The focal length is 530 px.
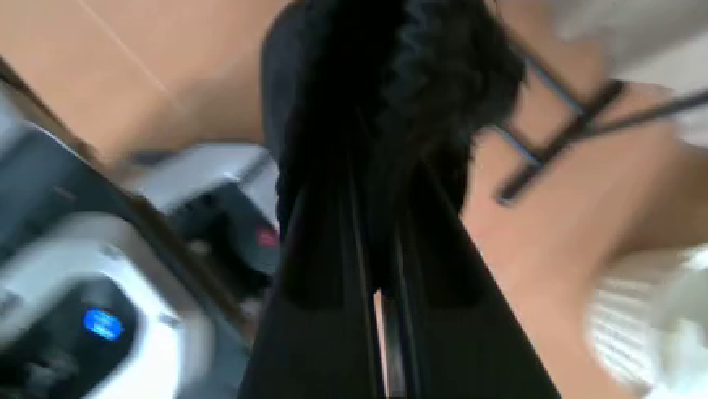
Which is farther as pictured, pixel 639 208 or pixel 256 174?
pixel 639 208

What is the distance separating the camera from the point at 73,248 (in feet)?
1.144

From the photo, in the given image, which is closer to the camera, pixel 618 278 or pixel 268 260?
pixel 268 260

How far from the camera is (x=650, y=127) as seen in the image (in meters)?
1.273

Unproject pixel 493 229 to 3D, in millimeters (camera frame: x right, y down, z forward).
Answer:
(325, 69, 1262)

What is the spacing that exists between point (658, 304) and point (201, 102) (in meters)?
0.997

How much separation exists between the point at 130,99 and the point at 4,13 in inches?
14.73

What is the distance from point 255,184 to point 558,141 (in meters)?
0.724

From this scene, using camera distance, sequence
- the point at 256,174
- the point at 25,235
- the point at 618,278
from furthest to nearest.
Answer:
the point at 618,278, the point at 256,174, the point at 25,235

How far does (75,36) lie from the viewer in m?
1.187

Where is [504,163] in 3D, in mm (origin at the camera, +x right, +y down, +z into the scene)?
(354, -87, 1264)

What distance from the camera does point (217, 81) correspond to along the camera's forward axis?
3.975ft

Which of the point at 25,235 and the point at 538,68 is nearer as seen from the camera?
the point at 25,235

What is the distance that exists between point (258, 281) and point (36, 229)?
66.6cm

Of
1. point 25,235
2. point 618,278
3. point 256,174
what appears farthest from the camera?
point 618,278

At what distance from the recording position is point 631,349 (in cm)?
101.7

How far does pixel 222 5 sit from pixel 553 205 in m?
0.911

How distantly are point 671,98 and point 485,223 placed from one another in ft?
1.724

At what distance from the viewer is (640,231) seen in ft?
4.159

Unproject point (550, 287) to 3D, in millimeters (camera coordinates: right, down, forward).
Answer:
(452, 203, 1262)

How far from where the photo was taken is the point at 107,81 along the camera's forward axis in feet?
3.898

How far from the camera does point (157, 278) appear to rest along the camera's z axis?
0.366 metres

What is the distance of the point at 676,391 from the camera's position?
0.932 meters
